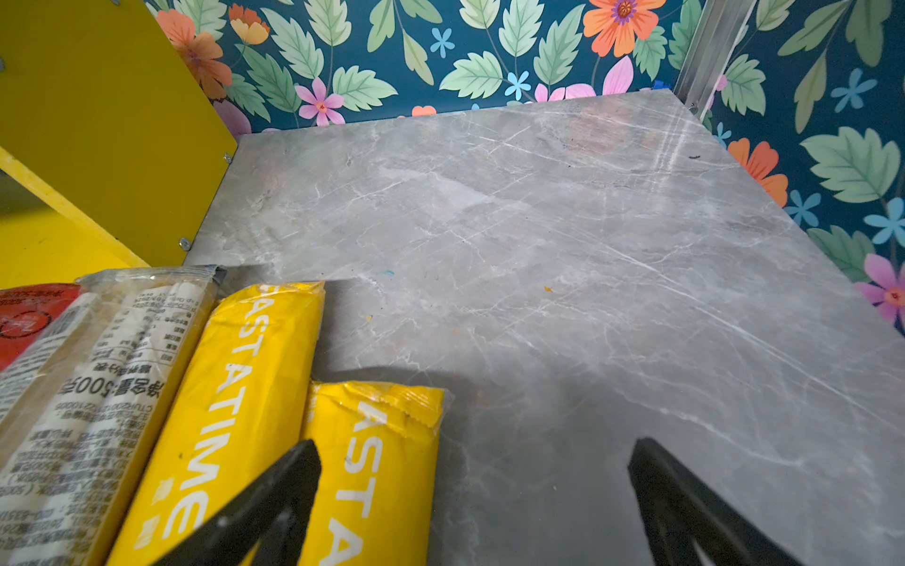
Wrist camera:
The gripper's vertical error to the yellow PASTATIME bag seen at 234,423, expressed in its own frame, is 0.031 meters down.
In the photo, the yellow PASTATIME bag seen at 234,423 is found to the left of the gripper.
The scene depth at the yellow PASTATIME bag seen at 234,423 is 0.140 meters.
